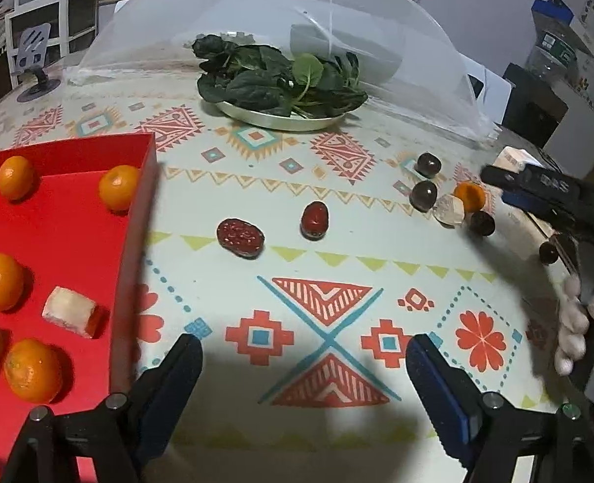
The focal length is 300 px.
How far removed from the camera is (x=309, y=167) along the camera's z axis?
0.912 ft

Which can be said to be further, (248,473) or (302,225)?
(302,225)

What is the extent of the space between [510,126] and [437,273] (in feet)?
5.089

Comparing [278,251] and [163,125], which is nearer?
[278,251]

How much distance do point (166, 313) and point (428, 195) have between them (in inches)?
9.33

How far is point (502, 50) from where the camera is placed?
3.690 feet

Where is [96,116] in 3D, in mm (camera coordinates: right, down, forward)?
(-232, -147, 273)

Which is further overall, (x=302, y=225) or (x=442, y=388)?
(x=302, y=225)

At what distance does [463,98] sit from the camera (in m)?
0.401

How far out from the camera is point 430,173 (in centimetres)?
31.4

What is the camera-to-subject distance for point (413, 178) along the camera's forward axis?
0.313 meters

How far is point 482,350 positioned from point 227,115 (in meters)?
0.335

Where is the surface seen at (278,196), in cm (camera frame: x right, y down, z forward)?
(-1.5, -3.6, 24.1)

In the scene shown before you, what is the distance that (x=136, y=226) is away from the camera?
0.550 feet

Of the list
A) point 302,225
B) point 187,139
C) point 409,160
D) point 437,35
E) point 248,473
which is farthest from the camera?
point 437,35

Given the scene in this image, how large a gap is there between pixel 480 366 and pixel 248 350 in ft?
0.537

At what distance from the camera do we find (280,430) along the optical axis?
130 mm

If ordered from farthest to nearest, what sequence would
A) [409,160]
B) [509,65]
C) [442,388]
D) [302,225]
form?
[509,65]
[409,160]
[302,225]
[442,388]

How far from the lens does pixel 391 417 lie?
14.4cm

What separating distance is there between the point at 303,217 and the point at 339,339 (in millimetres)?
89

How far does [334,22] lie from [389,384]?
1.748ft

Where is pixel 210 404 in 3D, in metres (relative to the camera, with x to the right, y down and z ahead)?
(-0.044, 0.081, 0.131)

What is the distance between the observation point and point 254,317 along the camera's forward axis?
16.9 cm
